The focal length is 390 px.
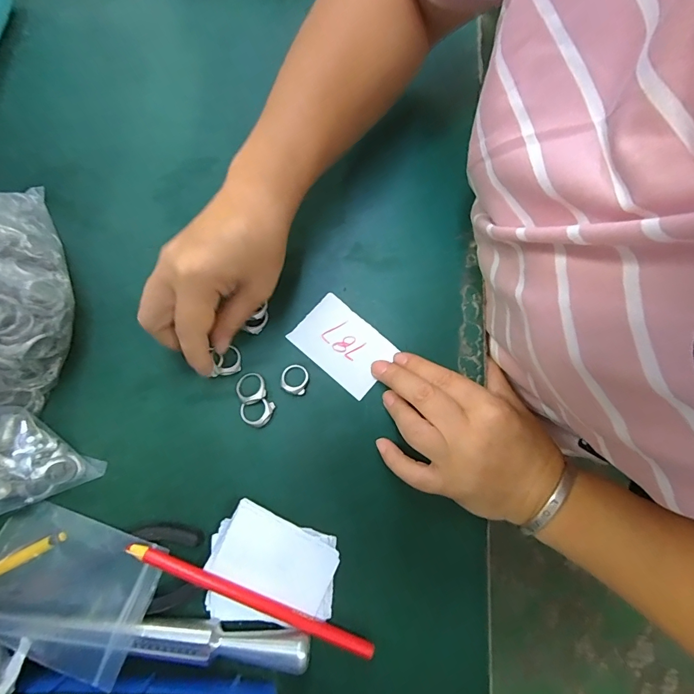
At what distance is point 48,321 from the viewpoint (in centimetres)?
26.7

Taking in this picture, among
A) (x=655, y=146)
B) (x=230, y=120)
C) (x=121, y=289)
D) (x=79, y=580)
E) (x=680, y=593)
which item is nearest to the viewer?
(x=655, y=146)

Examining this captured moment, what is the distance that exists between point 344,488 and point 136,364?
0.594ft

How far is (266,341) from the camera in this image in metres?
0.306

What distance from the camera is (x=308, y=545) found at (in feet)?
0.877

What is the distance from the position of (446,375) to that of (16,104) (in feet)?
1.515

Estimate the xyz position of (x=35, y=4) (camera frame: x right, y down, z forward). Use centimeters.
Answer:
(-30.8, -33.9, 38.6)

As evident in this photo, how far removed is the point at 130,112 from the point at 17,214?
140 mm

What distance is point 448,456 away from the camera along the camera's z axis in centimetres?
24.3

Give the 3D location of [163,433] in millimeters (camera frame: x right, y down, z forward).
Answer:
(-134, 63, 286)

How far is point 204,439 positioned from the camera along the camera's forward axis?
11.20 inches

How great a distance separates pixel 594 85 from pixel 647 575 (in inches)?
10.14

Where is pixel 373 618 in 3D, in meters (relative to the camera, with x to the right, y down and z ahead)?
(0.018, 0.185, 0.267)

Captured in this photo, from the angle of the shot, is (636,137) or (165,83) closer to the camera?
(636,137)

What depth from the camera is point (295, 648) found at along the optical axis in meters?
0.243

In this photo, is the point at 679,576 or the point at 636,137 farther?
the point at 679,576

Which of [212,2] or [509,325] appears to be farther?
[212,2]

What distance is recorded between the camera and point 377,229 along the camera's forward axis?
32.0cm

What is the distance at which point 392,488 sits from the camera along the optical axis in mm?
282

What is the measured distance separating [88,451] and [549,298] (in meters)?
0.326

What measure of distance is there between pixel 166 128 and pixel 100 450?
28.1cm

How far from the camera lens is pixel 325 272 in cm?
31.8

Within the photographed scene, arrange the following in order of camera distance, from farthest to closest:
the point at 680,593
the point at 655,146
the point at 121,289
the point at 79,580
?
the point at 121,289, the point at 79,580, the point at 680,593, the point at 655,146
